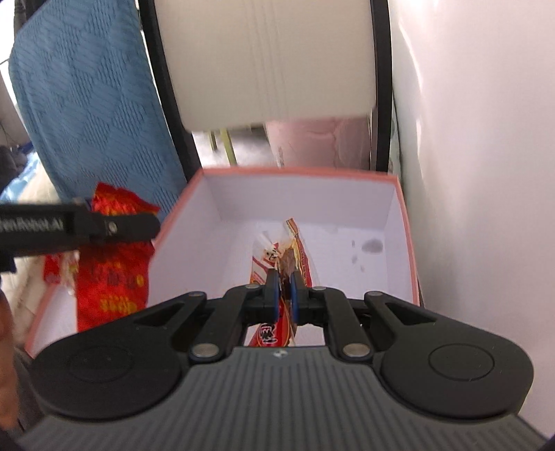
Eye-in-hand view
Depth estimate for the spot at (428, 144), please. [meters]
0.577

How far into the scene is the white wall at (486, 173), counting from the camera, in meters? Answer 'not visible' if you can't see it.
0.345

